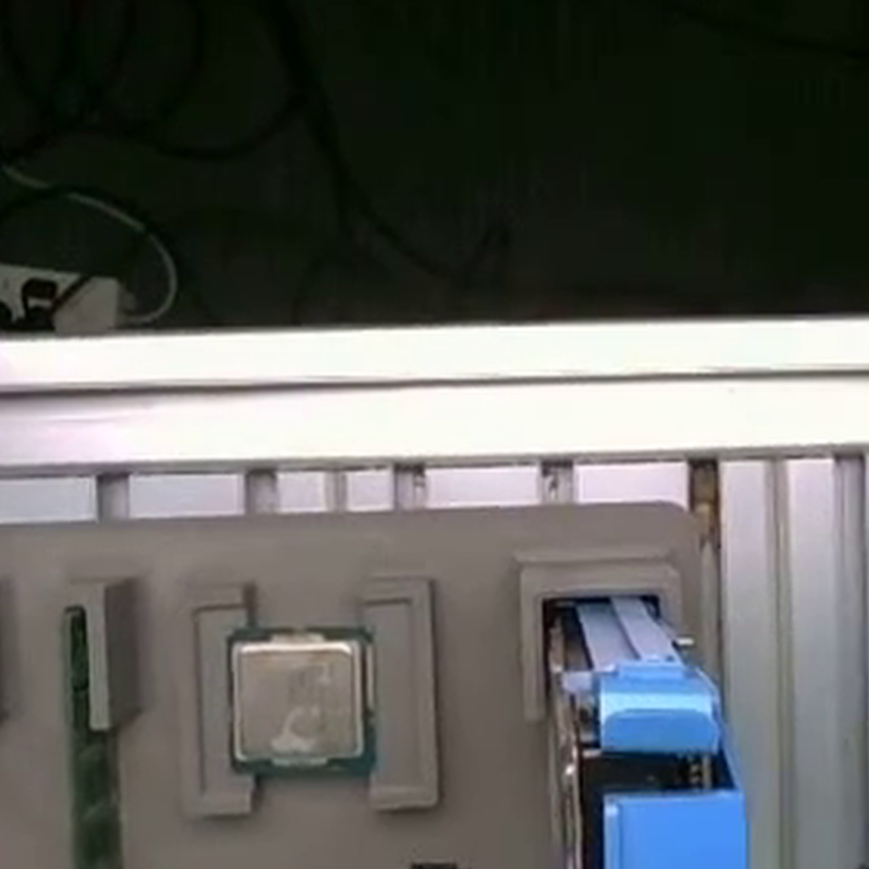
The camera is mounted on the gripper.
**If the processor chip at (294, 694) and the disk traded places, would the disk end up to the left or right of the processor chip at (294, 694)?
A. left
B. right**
A

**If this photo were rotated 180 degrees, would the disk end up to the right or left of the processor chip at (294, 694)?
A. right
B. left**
B

